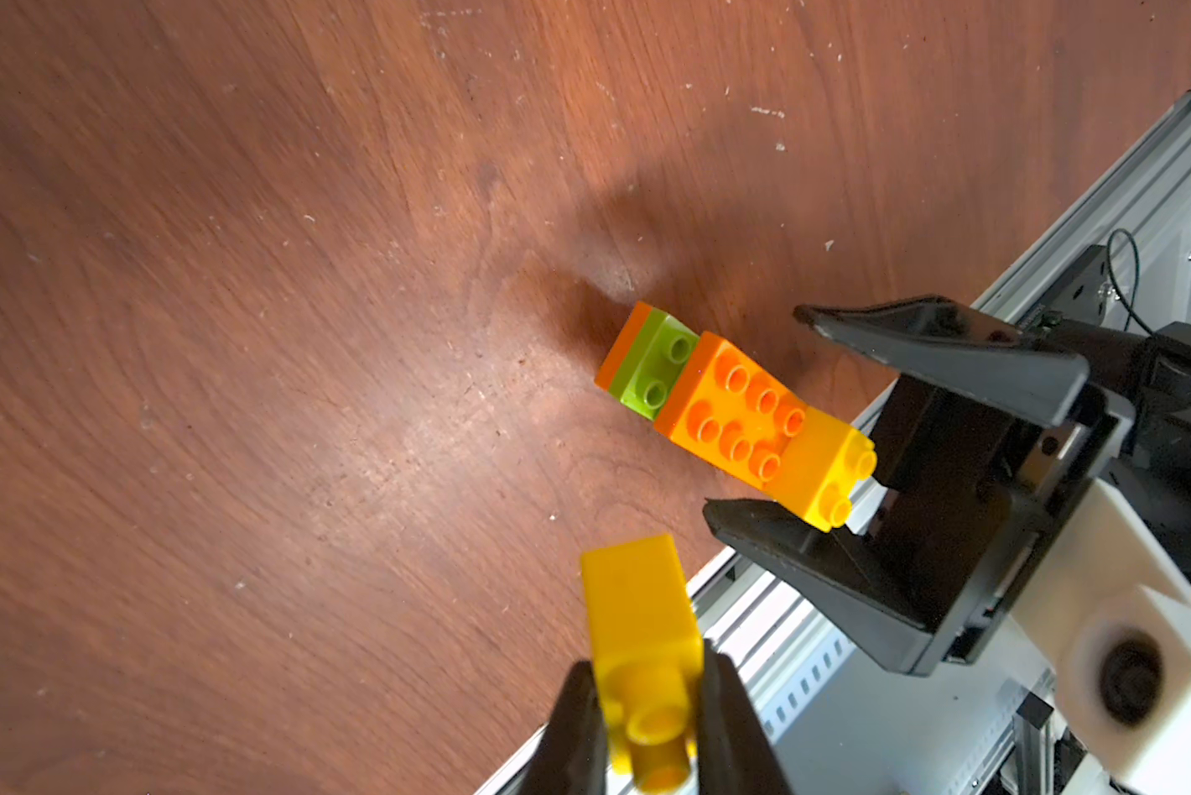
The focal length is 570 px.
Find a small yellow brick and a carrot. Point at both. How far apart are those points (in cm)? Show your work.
Small yellow brick: pixel (635, 601), depth ≈ 7.7 cm
Carrot: pixel (730, 415), depth ≈ 17.6 cm
Difference across the image ≈ 3.0 cm
Depth difference = 17.6 - 7.7 = 9.9 cm
Straight-line distance = √(difference across the image² + depth difference²) = √(3.0² + 9.9²) = 10.3 cm
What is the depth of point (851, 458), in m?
0.179
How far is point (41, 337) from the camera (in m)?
0.139
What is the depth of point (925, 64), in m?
0.275
